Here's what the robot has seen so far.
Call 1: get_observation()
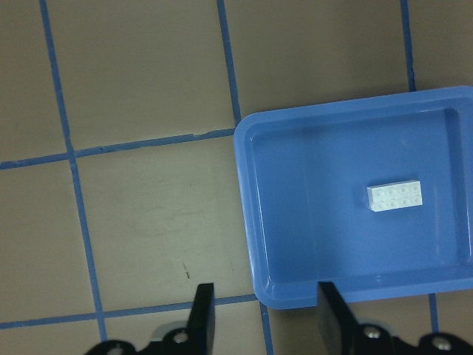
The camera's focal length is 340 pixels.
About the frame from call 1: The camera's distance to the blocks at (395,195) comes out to 0.45 m.
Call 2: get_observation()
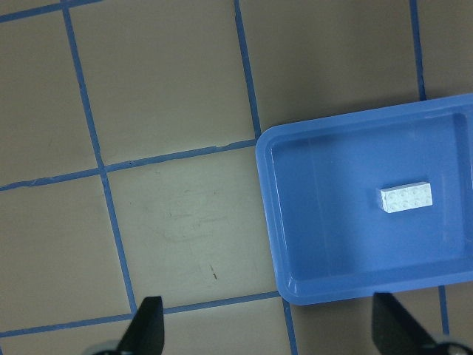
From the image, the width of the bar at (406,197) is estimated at 0.04 m.
